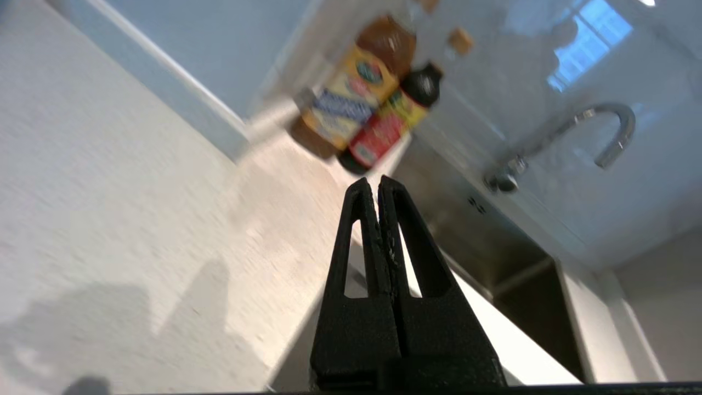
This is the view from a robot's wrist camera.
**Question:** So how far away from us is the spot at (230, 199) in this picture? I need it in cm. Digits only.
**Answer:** 37.1

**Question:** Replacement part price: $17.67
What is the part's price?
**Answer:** It is $17.67

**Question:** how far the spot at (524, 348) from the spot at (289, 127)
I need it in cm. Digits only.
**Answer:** 45.9

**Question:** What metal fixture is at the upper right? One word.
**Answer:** Faucet

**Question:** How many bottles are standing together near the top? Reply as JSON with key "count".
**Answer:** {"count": 2}

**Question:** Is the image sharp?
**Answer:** No, the scene looks somewhat blurry, especially in the background.

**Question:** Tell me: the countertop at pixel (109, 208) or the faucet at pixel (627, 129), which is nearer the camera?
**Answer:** countertop

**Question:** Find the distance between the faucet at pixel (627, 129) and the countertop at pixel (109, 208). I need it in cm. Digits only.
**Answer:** 99.9

